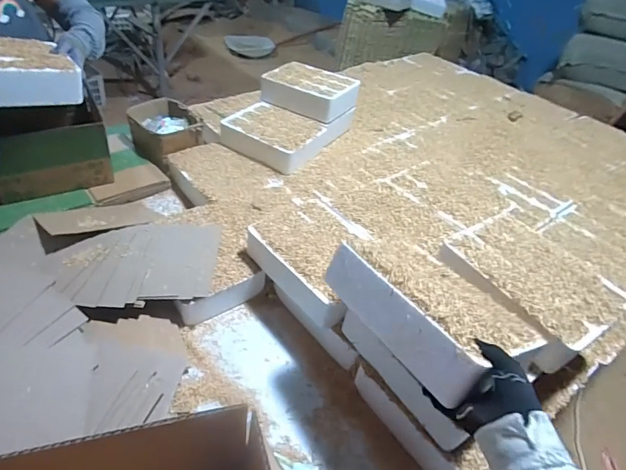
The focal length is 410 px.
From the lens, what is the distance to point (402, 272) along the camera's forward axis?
0.55 metres

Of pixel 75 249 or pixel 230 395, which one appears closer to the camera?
pixel 230 395

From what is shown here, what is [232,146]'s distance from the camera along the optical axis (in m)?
1.13

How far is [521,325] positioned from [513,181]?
0.77m

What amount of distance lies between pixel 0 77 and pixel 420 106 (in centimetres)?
131.1

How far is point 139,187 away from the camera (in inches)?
39.29

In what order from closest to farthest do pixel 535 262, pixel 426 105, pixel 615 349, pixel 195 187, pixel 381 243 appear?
pixel 381 243, pixel 535 262, pixel 615 349, pixel 195 187, pixel 426 105

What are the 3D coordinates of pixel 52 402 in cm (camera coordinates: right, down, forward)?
(-36.6, 23.6, 54.2)

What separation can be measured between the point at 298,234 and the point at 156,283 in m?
0.28

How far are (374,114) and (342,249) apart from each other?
3.239ft

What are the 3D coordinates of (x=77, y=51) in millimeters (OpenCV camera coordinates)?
(-520, -405, 854)

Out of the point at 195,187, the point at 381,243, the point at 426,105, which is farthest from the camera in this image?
the point at 426,105

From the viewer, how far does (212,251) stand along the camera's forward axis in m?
0.79

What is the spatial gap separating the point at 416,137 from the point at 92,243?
3.356ft

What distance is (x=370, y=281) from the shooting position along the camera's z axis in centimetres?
53.9

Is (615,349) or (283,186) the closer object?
(615,349)

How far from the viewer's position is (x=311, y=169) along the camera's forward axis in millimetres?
1108

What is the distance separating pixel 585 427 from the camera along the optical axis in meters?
1.54

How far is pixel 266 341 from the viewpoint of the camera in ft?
2.52

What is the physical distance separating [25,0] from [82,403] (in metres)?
0.94

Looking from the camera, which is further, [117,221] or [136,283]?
[117,221]

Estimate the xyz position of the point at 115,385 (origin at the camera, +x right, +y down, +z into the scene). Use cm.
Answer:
(-29.6, 22.5, 58.4)

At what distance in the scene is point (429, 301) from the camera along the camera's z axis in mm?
505
